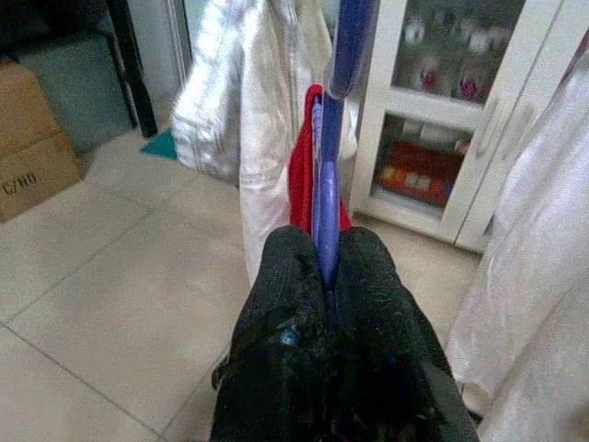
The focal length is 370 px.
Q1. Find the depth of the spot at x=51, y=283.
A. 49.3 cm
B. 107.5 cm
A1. B

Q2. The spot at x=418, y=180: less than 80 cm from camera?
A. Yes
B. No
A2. B

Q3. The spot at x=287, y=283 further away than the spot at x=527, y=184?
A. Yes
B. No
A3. B

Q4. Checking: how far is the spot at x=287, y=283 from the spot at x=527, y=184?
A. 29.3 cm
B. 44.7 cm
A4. B

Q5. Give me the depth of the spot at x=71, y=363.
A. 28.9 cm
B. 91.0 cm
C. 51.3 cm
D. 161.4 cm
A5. B

